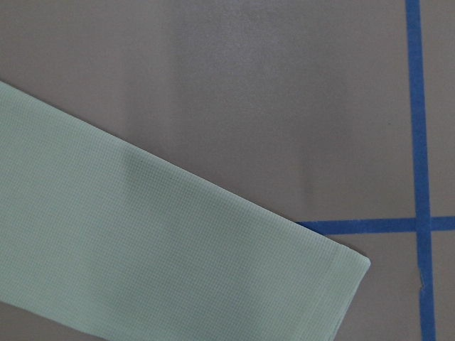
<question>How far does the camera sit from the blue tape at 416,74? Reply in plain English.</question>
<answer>About 23.2 centimeters from the camera.</answer>
